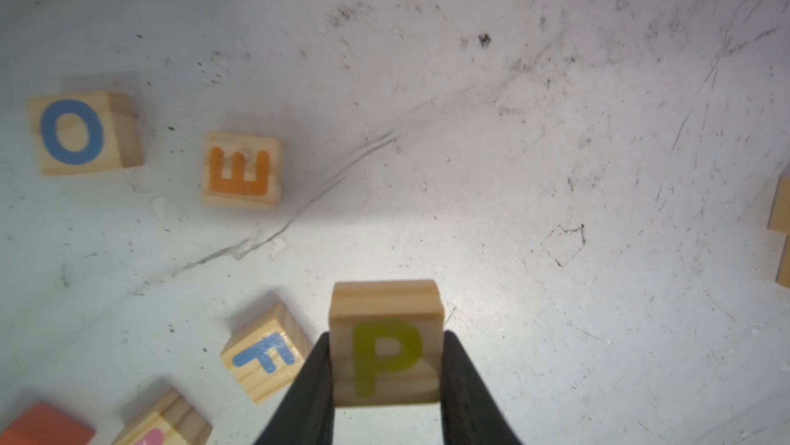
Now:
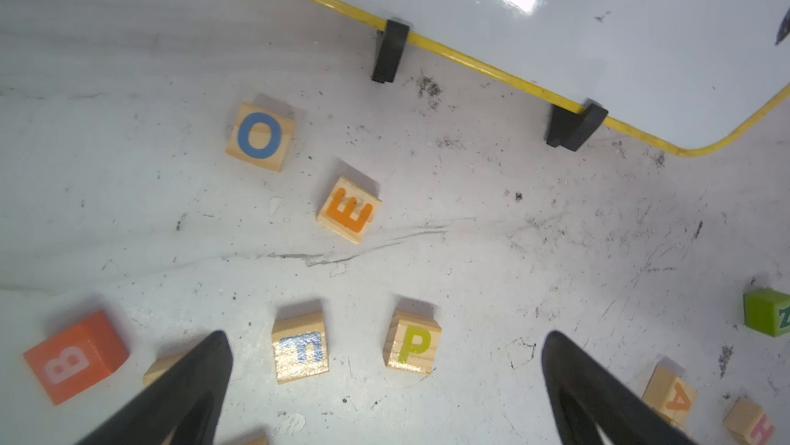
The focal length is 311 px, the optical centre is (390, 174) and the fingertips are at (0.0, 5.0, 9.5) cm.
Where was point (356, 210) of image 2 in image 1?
[248, 167]
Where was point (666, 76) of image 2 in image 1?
out of view
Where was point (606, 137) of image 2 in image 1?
out of view
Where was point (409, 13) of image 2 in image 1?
out of view
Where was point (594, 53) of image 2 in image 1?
out of view
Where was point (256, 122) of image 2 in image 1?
[57, 117]
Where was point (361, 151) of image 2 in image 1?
[233, 87]
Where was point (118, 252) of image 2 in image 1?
[20, 337]
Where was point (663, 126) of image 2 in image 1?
out of view
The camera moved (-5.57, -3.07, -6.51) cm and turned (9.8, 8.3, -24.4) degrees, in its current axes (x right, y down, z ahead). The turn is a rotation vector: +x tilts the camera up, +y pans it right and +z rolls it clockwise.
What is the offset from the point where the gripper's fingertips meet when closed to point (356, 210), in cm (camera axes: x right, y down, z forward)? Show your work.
Same point in image 1: (248, 167)
Lens distortion: small
Without the rotation = (248, 167) rotated by (-9.8, -8.3, 24.4) degrees = (197, 148)
Parallax in x = 197 - 356 = -159 px
Pixels from centre = 197 - 390 = -193 px
Depth = (focal length * move right - pixels from centre * move ahead) / parallax = (311 * (-5.57) - (-193) * (-6.51)) / (-159) = (-1732.27 - 1256.43) / (-159) = -2988.7 / (-159) = 18.8 cm
Right of the camera ≈ -2.0 cm
Down from the camera ≈ 2.0 cm
Offset = (right, down, depth) - fingertips = (-2.0, 2.0, 18.8) - (0.0, 5.0, 9.5) = (-2.0, -3.0, 9.3) cm
Would the fingertips close on that exact spot? no
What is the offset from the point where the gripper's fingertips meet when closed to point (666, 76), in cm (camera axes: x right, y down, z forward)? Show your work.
Same point in image 1: out of view, so can't triangulate
Depth ≈ 19.1 cm
Right of the camera ≈ 17.1 cm
Down from the camera ≈ -5.6 cm
Offset = (right, down, depth) - fingertips = (17.1, -5.6, 19.1) - (0.0, 5.0, 9.5) = (17.1, -10.6, 9.6) cm
Would the fingertips close on that exact spot? no
